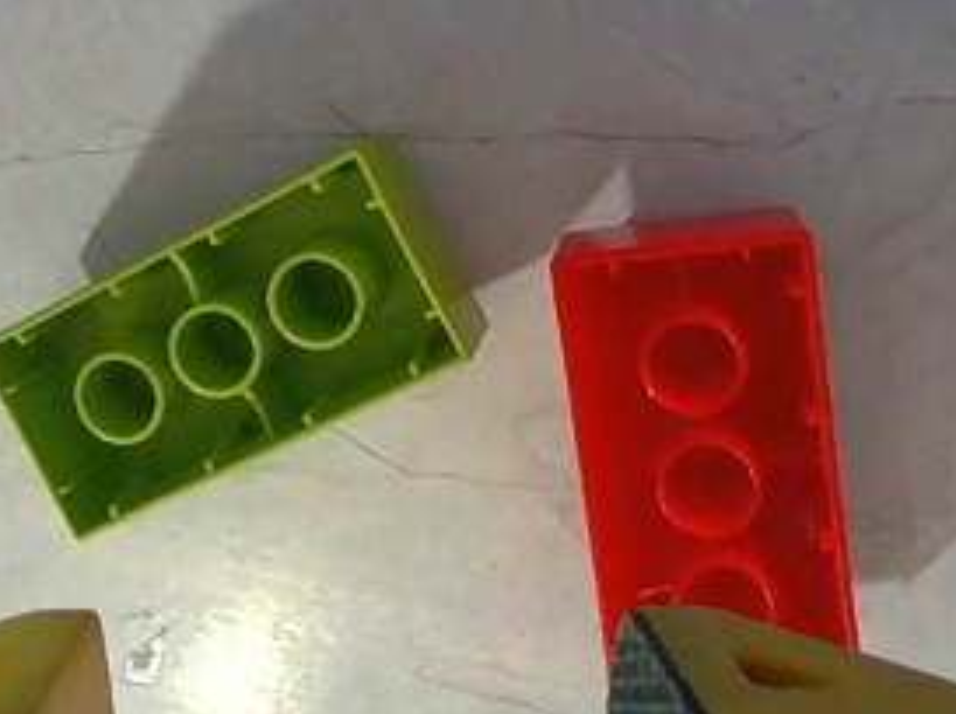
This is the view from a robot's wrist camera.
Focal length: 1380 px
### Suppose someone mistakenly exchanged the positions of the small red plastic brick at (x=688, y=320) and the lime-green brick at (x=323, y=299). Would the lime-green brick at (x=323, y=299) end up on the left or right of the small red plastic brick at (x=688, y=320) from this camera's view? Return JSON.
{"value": "right"}

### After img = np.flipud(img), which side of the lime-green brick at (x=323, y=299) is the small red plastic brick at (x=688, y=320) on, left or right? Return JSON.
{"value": "right"}

